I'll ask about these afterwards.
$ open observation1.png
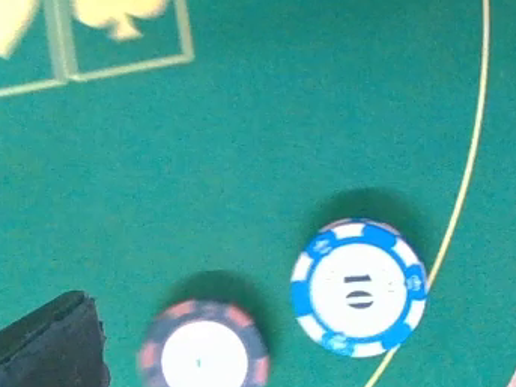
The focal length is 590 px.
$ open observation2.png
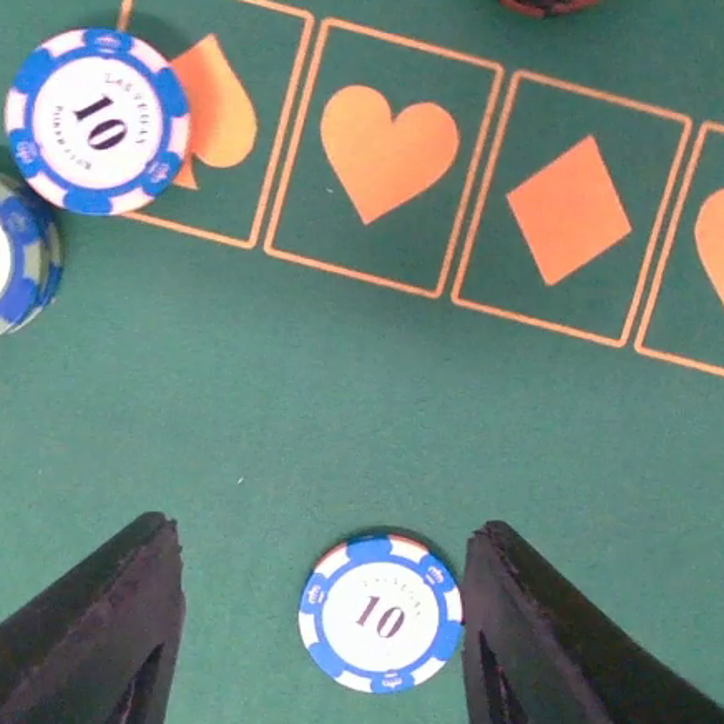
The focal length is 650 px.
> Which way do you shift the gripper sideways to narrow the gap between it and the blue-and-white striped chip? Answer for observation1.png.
right
